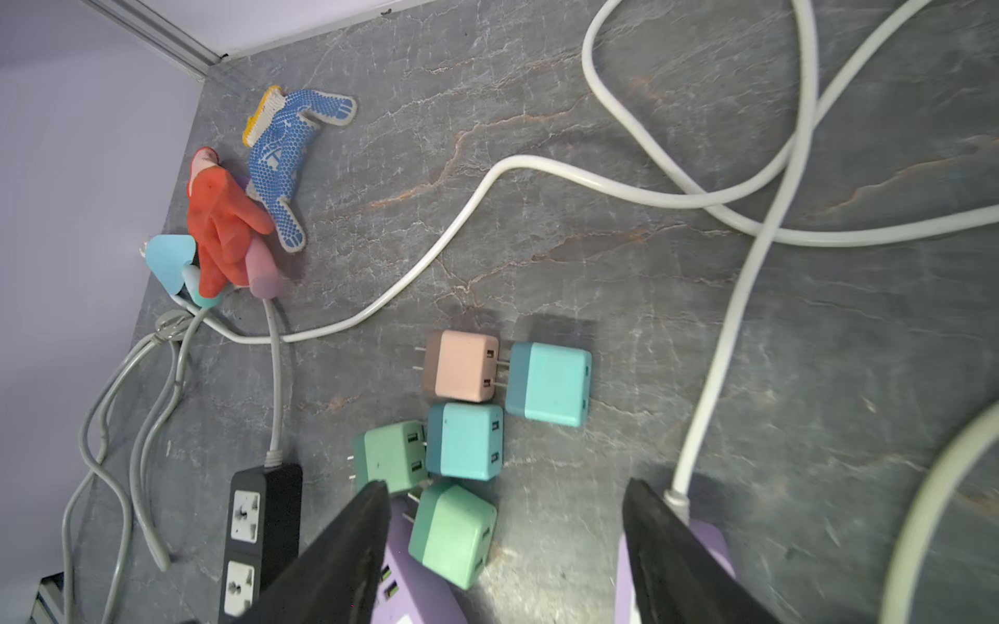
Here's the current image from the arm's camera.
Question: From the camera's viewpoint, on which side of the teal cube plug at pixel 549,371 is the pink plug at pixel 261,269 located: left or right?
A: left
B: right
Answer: A

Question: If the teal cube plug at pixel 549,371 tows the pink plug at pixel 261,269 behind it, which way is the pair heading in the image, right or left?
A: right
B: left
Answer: A

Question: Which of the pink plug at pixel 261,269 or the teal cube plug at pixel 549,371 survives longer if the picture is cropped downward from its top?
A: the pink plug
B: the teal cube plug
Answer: B

